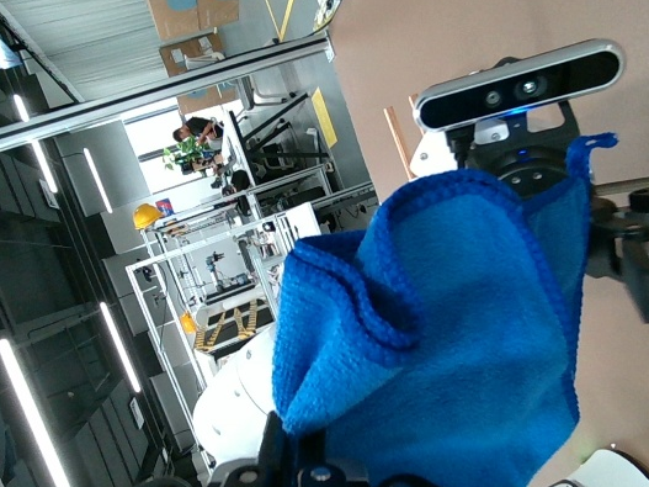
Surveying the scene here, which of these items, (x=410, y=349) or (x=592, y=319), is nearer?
(x=410, y=349)

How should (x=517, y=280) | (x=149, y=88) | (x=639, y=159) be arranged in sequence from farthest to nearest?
(x=149, y=88)
(x=639, y=159)
(x=517, y=280)

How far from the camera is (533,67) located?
0.29 meters

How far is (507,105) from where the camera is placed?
0.30m

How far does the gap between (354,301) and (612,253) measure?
0.23m

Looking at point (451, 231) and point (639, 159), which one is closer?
point (451, 231)

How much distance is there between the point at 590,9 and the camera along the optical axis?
20.51 inches

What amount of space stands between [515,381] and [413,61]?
87.2 centimetres

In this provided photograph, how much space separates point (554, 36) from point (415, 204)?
55.6 centimetres

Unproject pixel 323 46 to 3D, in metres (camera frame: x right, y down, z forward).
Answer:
(-0.003, -0.511, 1.255)

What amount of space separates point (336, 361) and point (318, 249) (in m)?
0.03

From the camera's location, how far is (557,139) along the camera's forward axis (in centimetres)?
31.0

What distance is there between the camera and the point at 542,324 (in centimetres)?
14.1

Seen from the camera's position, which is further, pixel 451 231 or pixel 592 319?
pixel 592 319

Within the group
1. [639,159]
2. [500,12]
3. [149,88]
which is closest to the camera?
[639,159]

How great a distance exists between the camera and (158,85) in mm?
1181

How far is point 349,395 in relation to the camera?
125 millimetres

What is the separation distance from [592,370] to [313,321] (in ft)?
2.38

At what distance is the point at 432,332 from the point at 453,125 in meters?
0.21

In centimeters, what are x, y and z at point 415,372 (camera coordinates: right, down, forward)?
(2.7, 3.8, 13.9)

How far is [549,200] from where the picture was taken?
0.17 meters

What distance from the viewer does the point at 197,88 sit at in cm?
119.8

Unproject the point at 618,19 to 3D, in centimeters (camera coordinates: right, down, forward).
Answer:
(30.3, -23.1, 49.4)
